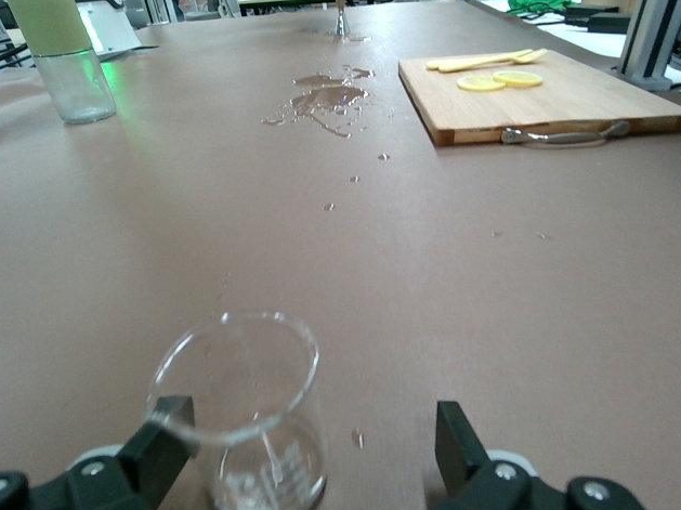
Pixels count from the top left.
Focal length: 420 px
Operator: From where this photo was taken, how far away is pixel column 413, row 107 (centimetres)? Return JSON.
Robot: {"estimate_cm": 51}
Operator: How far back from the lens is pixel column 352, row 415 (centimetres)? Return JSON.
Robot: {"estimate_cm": 17}
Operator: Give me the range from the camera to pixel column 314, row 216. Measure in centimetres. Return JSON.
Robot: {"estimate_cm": 31}
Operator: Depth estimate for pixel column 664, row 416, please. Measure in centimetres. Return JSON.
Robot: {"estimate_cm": 16}
